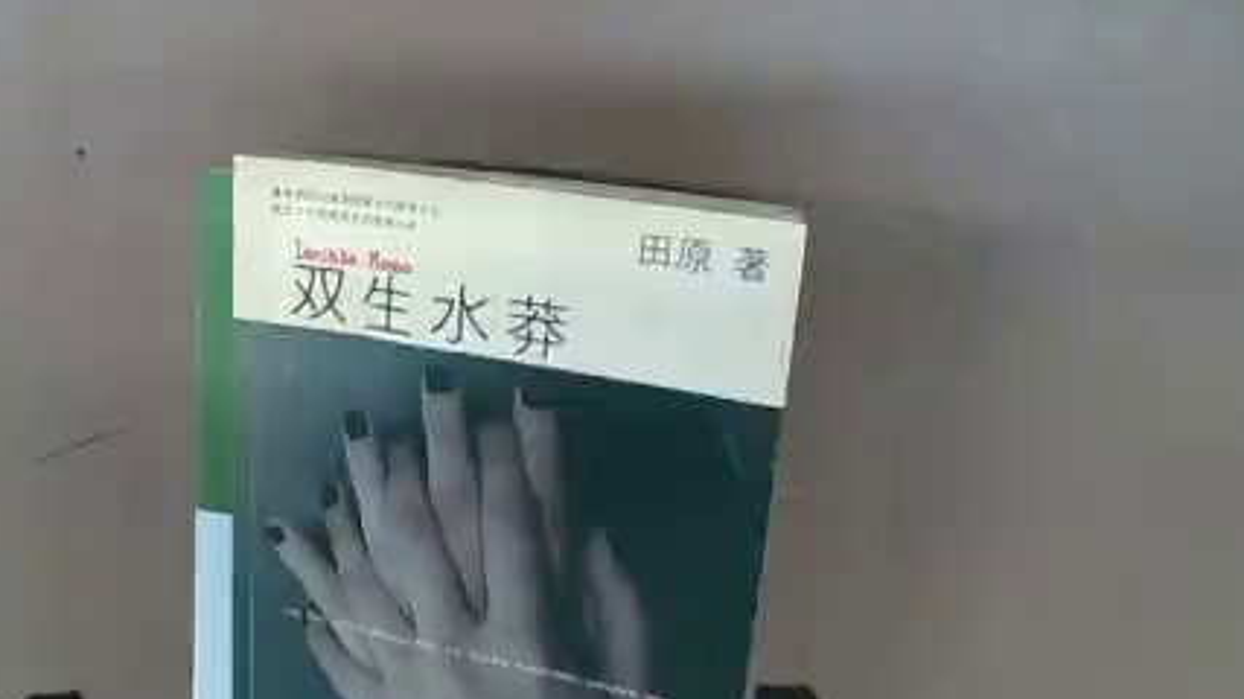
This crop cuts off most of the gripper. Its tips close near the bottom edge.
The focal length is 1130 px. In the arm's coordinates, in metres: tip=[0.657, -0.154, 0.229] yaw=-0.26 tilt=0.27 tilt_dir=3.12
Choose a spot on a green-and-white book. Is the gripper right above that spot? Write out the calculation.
Green-and-white book: pixel (214, 470)
Where the gripper would land: (617, 394)
Error right in the picture ≈ -0.135 m
Error up in the picture ≈ -0.038 m
Picture right, in the arm's axes = (cos(yaw), sin(yaw)) = (cos(-0.26), sin(-0.26)) = (0.966, -0.257)
Picture up, in the arm's axes = (-sin(yaw), cos(yaw)) = (0.257, 0.966)
Move = error right × picture right + error up × picture up = -0.135 × (0.966, -0.257) + (-0.038) × (0.257, 0.966) = (-0.140, -0.002) m
Goal = tip + move = (0.657, -0.154) + (-0.140, -0.002) = (0.517, -0.156) m
Length of the move = √((-0.140)² + (-0.002)²) = 0.140 m
Lined up (within 0.02 m)? 0.140 ≥ 0.02, so no
